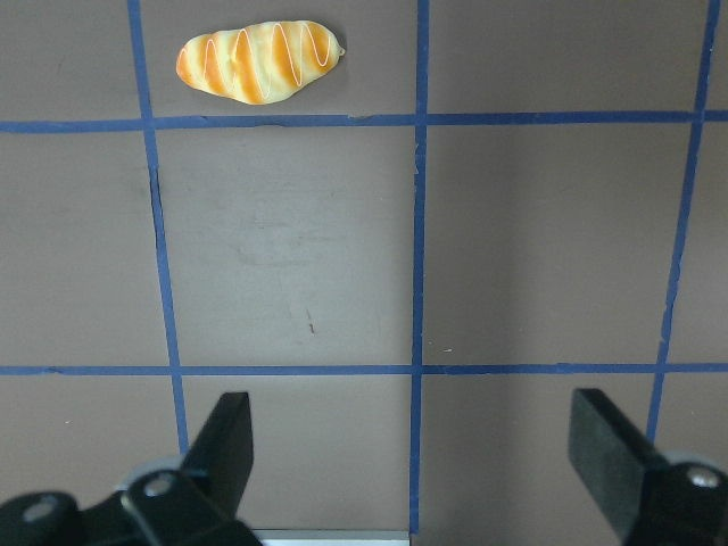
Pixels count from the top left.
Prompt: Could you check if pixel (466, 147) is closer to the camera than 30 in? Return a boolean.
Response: True

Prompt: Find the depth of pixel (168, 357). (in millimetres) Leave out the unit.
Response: 532

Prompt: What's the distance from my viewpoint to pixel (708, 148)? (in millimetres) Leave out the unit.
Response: 467

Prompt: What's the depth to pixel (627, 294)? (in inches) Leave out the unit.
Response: 19.9

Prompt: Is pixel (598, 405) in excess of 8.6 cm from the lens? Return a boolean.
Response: True

